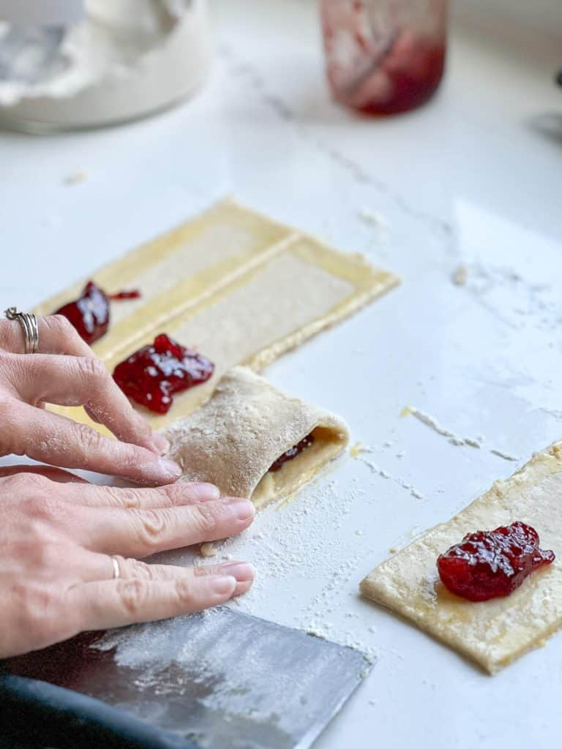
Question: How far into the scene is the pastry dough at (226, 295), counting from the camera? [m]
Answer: 0.712 m

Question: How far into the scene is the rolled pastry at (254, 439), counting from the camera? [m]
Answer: 0.598 m

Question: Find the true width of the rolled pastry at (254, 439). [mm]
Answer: 75 mm

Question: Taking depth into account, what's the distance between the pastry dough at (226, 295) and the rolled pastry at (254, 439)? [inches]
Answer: 5.2 in

